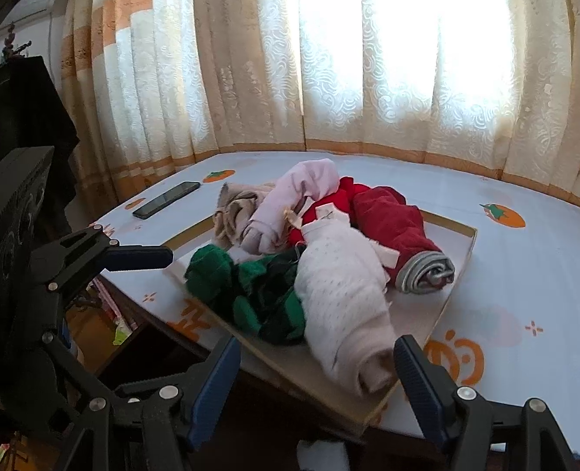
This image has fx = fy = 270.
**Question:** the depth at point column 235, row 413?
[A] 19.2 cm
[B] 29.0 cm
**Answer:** B

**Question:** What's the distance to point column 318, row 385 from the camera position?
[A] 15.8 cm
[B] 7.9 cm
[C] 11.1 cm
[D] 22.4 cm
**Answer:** A

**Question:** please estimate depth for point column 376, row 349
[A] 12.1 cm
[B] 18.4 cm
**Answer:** A

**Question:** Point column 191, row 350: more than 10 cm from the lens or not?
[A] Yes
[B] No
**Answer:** A

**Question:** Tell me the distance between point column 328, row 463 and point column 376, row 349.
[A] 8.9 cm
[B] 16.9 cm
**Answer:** B

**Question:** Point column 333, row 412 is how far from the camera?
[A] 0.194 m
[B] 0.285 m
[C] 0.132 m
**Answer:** C

